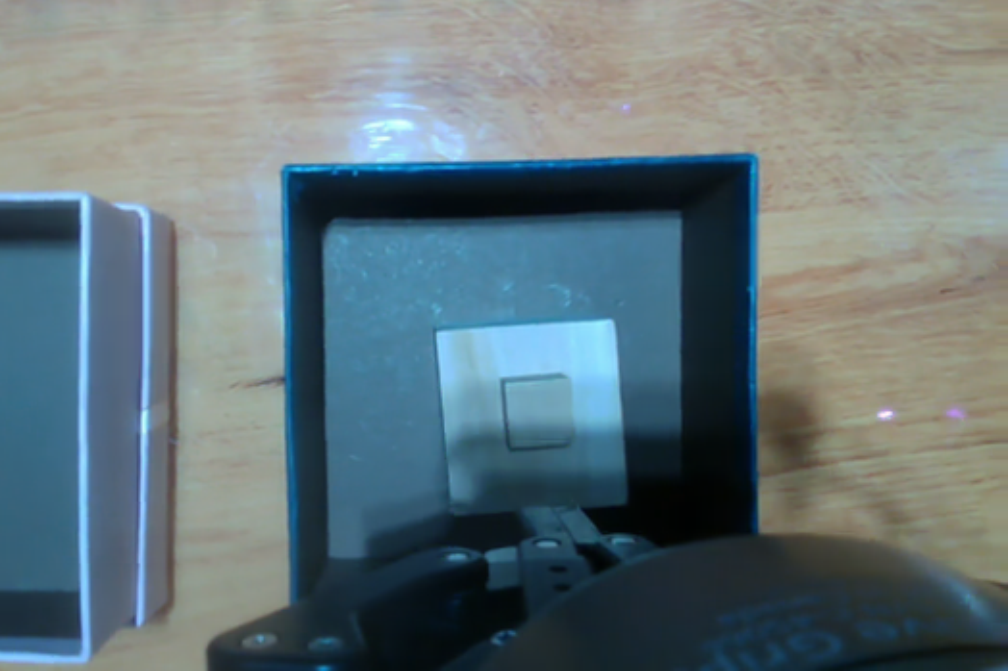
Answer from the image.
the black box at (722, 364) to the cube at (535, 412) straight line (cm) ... 7.1
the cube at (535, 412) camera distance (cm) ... 27.6
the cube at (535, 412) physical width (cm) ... 2.1
